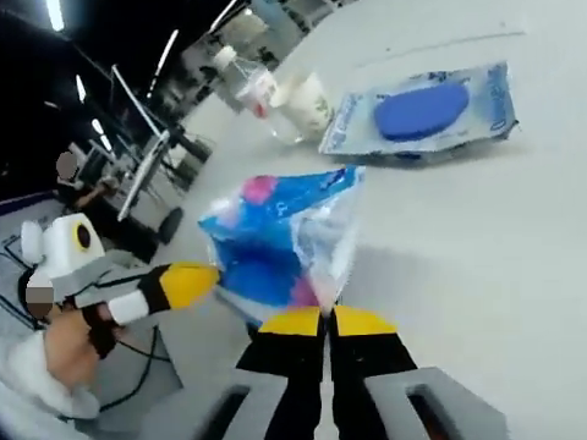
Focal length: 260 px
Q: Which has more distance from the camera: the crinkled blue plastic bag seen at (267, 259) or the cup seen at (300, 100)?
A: the cup
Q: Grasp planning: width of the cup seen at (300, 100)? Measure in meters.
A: approx. 0.058 m
